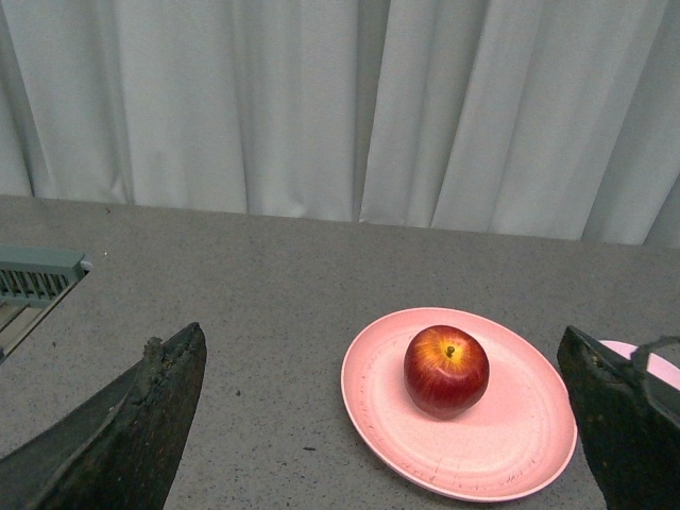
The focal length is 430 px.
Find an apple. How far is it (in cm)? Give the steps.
Location: (444, 360)
Edges: (420, 332), (469, 406)
Span in the image = √((469 - 420)² + (406 - 332)²) = 89 px
Actual span ≈ 7.9 cm
Depth = focal length · actual span / span in the image = 430 · 7.9 / 89 = 38.2 cm
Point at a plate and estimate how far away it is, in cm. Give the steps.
Location: (511, 443)
Edges: (349, 349), (568, 459)
Span in the image = √((568 - 349)² + (459 - 349)²) = 245 px
Actual span ≈ 22.3 cm
Depth = focal length · actual span / span in the image = 430 · 22.3 / 245 = 39.1 cm
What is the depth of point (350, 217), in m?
0.76
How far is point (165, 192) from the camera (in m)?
0.77
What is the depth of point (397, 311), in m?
0.51
